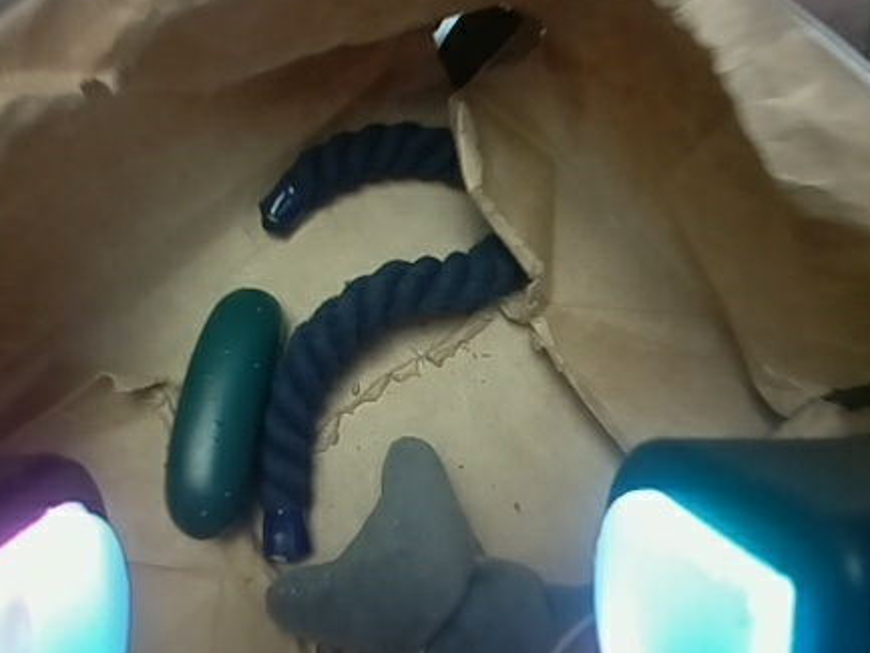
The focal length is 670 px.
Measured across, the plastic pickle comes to 0.9 inches.
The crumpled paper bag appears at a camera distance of 7.4 inches.
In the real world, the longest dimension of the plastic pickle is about 2.8 inches.
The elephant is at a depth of 6.1 inches.
